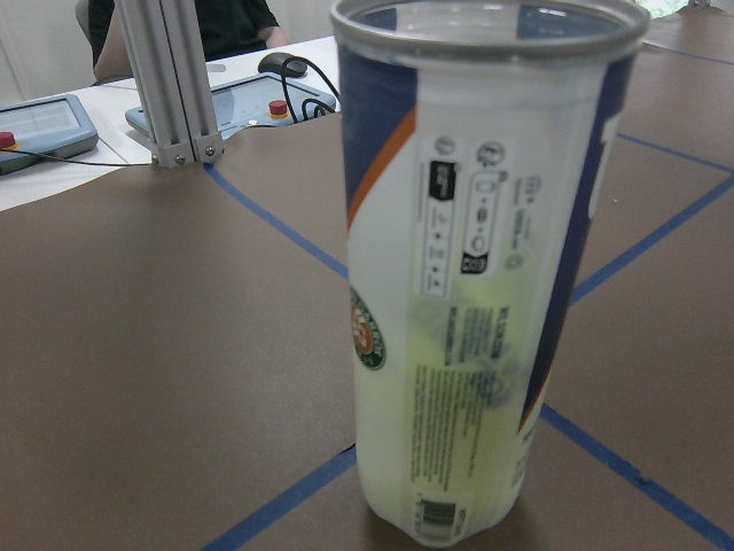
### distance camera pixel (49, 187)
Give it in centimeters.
73.8 centimeters

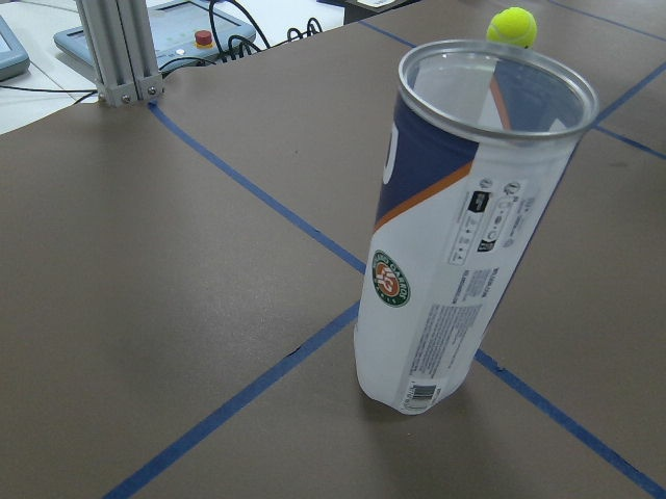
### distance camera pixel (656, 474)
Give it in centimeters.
29.7 centimeters

